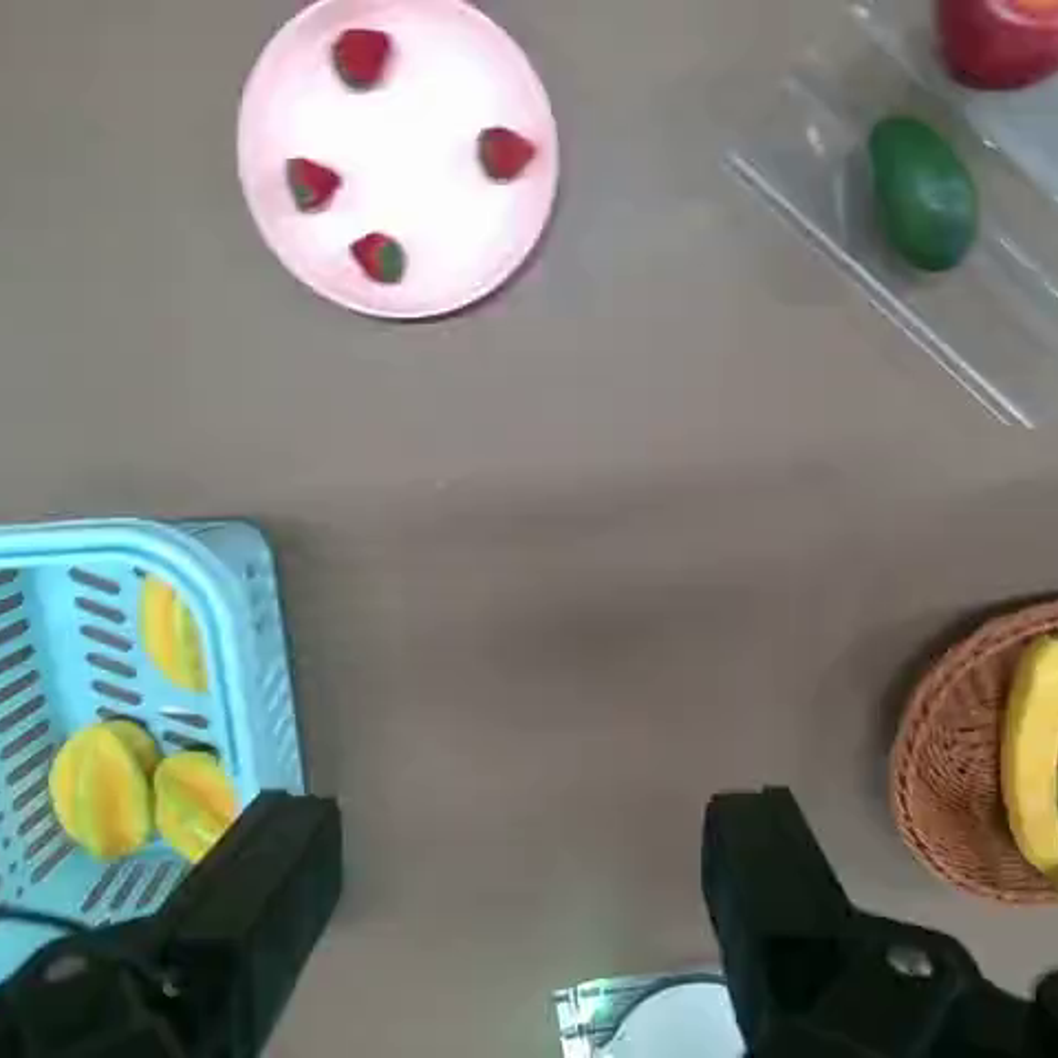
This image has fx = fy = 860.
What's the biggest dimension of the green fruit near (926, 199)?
8.9 cm
